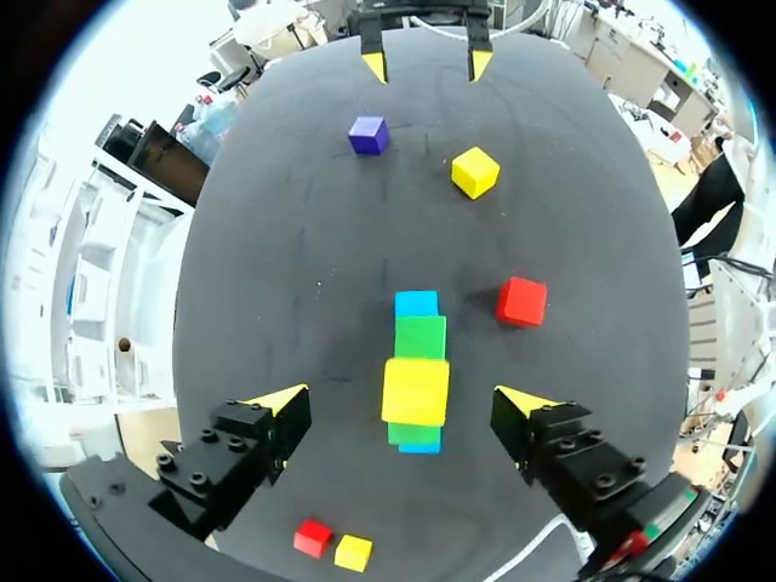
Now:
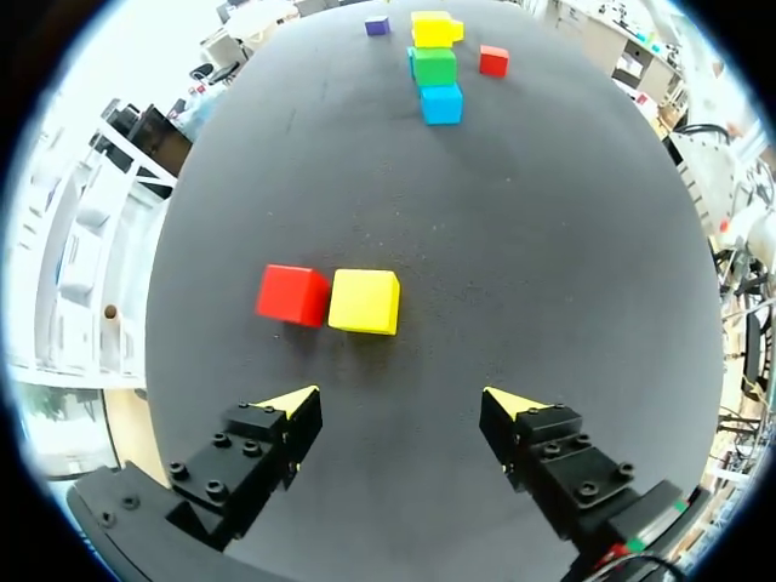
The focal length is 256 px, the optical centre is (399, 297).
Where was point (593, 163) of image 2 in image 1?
hidden
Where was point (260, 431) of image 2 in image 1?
on the gripper
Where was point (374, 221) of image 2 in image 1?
[356, 510]
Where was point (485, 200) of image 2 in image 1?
[436, 510]
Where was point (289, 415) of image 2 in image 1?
on the gripper
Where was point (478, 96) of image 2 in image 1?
[476, 383]
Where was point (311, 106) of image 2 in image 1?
[286, 350]
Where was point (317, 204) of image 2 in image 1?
[314, 485]
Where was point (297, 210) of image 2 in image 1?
[301, 483]
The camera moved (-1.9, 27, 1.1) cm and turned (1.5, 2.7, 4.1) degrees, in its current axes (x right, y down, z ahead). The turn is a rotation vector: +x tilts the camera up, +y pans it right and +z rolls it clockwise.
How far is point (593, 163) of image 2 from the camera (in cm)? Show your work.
Same point in image 1: hidden, so can't triangulate
Estimated depth ~ 15.9 cm
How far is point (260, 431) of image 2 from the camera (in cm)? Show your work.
Same point in image 1: it moves with the camera, so can't triangulate
Estimated depth ~ 6.6 cm
